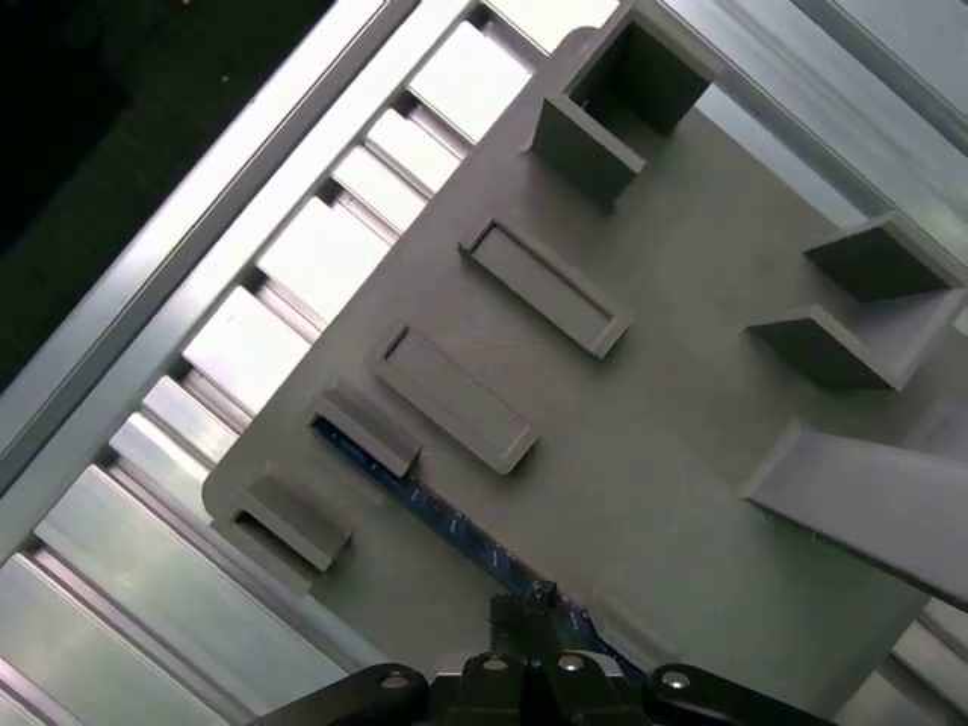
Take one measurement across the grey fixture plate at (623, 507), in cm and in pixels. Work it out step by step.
Physical size: about 21.7 cm
Edge pixels: (386, 257), (882, 655)
Size in the image = sqrt((882 - 386)^2 + (655 - 257)^2) = 636 px
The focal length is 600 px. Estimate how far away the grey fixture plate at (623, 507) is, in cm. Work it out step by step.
Distance = focal length * physical size / size in the image = 600 * 21.7 / 636 = 20.5 cm
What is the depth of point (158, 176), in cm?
102.8
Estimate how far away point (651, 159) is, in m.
0.20
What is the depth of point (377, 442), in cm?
17.5
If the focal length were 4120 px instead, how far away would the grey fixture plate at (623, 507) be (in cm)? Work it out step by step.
Distance = focal length * physical size / size in the image = 4120 * 21.7 / 636 = 140.6 cm
